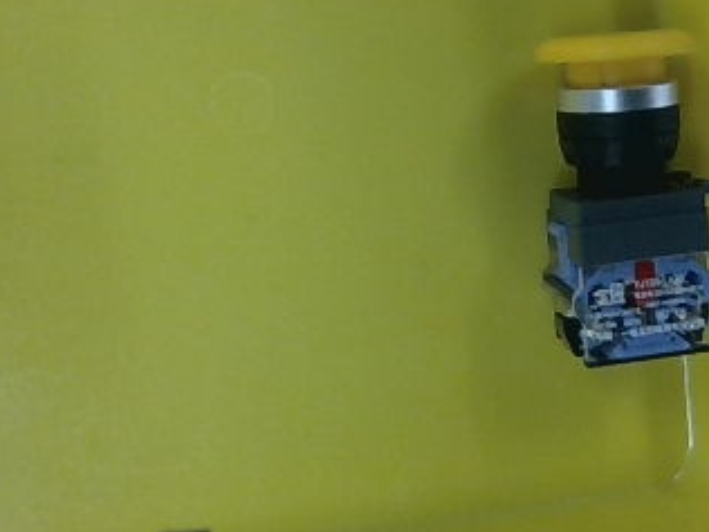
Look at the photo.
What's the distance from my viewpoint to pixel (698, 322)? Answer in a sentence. Relative to the camera, pixel (698, 322) sits at a depth of 242 mm.
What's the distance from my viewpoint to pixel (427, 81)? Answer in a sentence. Relative to the camera, pixel (427, 81) sits at a depth of 258 mm.
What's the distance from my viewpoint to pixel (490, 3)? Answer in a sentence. Relative to the camera, pixel (490, 3) sits at a depth of 255 mm.
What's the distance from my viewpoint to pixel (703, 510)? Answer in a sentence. Relative to the camera, pixel (703, 510) sits at a depth of 267 mm.
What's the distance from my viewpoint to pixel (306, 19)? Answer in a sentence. Relative to the camera, pixel (306, 19) sits at a depth of 254 mm.
